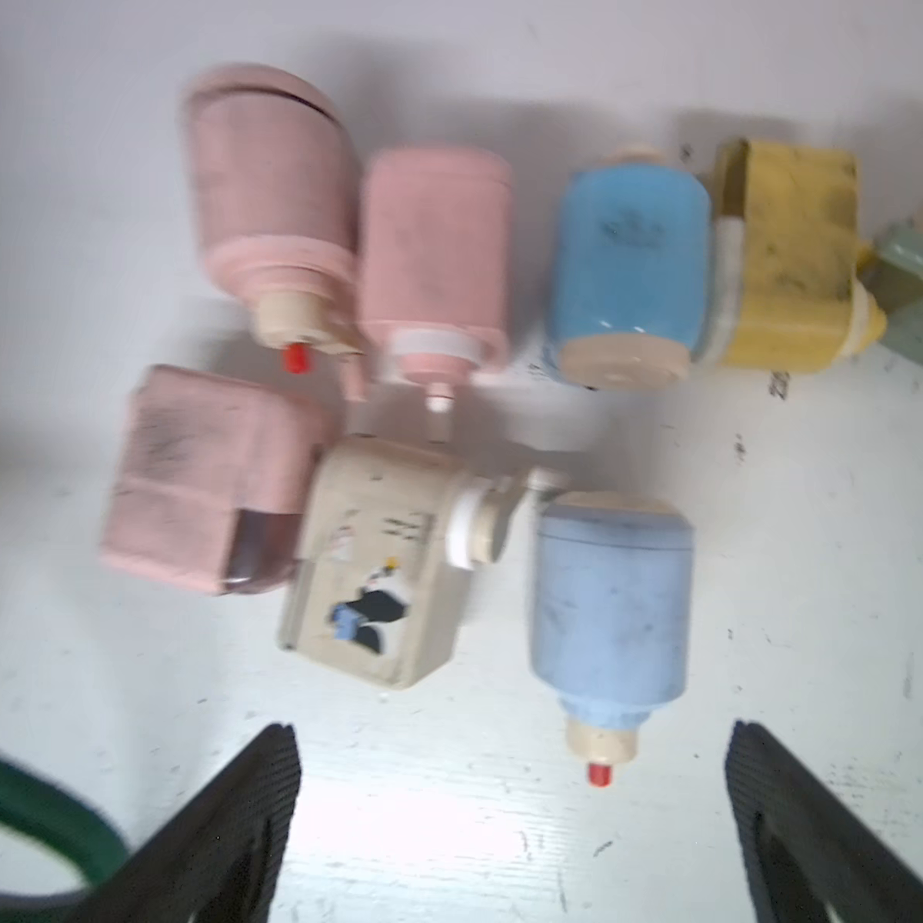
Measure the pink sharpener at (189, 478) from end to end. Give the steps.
Actual size ≈ 7.0 cm
Opposite edges: (121, 461), (304, 507)
Size in the image = sqrt((304 - 121)^2 + (507 - 461)^2) = 189 px
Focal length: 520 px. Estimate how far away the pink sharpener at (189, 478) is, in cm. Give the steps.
Depth = focal length * actual size / size in the image = 520 * 7.0 / 189 = 19.3 cm
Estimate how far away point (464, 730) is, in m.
0.246
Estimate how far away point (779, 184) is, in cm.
21.2
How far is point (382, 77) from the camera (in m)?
0.265
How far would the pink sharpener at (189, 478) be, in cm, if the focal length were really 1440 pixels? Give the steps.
Depth = focal length * actual size / size in the image = 1440 * 7.0 / 189 = 53.3 cm
